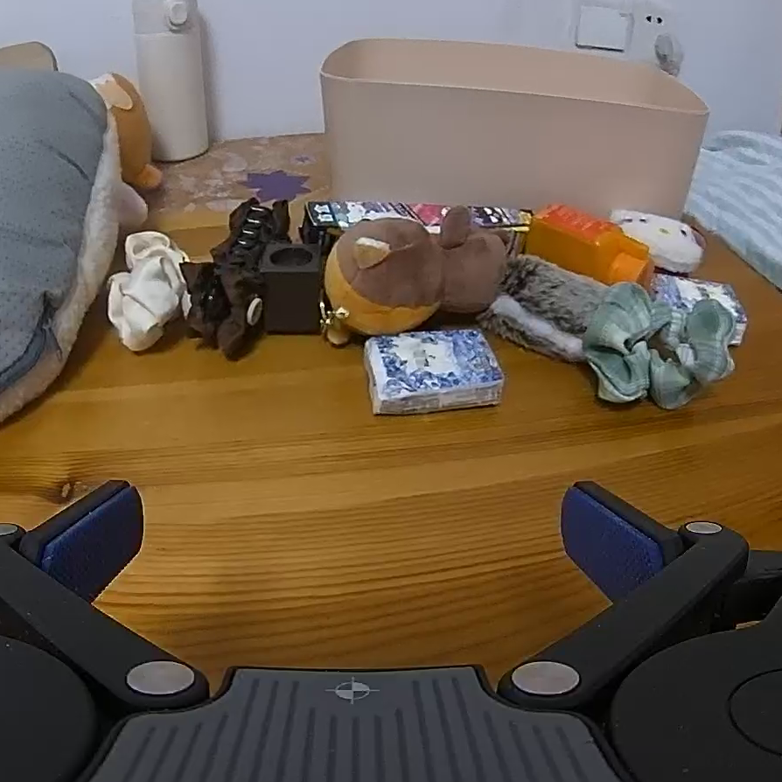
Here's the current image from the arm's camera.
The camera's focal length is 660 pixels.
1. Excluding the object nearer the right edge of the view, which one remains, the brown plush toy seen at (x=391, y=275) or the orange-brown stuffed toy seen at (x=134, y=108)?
the orange-brown stuffed toy
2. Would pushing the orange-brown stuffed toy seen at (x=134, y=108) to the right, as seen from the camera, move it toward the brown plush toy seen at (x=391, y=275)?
yes
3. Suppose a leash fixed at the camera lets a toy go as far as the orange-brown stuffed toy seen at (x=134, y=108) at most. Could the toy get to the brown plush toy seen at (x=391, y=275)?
yes
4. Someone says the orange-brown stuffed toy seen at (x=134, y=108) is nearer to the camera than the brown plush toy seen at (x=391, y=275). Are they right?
no
